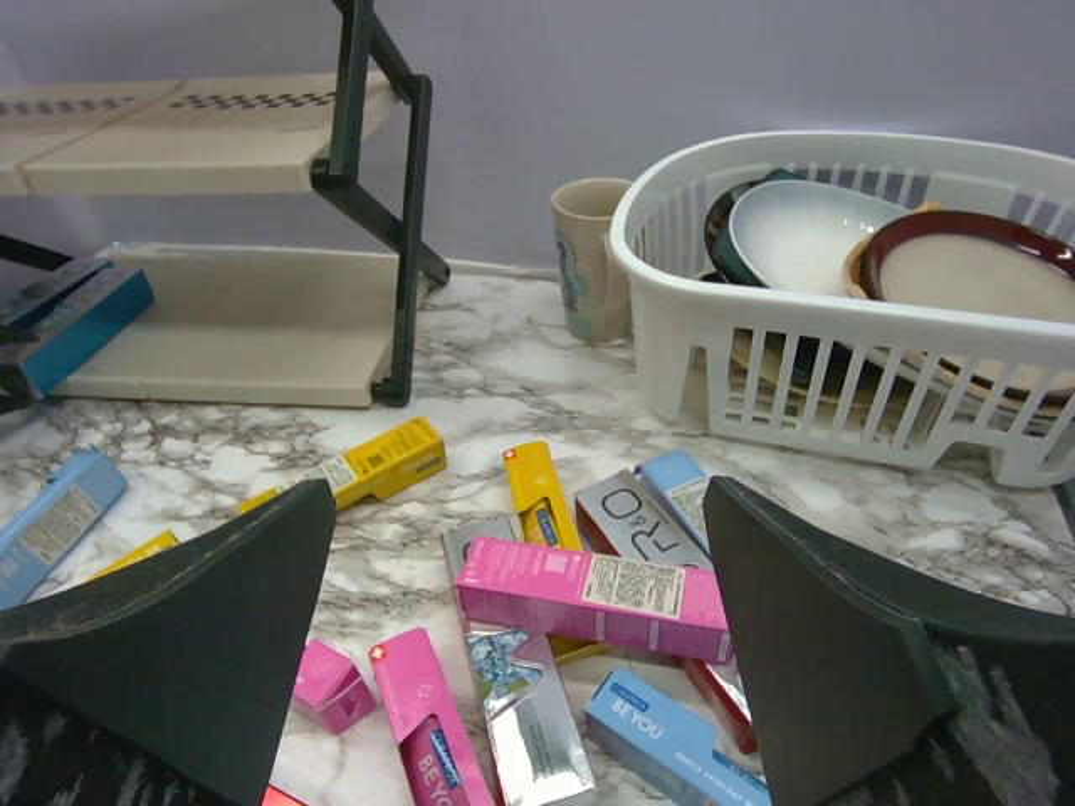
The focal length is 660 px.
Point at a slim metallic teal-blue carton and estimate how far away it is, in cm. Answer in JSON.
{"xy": [88, 486], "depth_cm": 51.9}
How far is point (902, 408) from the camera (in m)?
0.47
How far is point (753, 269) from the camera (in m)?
0.53
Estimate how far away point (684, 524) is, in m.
0.45
